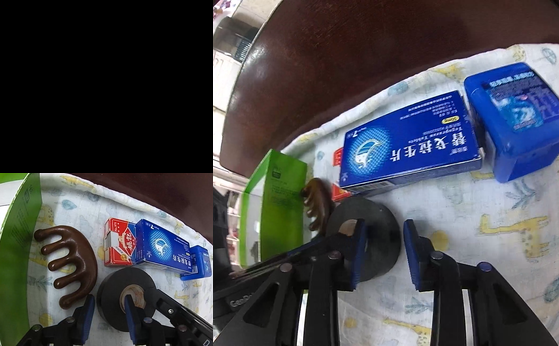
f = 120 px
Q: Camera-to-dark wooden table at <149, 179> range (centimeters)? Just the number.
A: 12.2
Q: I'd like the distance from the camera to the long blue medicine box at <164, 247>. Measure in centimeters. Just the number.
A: 13.3
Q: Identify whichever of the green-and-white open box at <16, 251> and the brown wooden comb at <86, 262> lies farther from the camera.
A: brown wooden comb
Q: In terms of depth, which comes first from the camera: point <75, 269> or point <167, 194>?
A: point <75, 269>
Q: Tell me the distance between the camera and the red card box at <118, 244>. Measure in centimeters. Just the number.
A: 13.1
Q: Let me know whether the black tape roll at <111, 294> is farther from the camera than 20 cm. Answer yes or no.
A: no
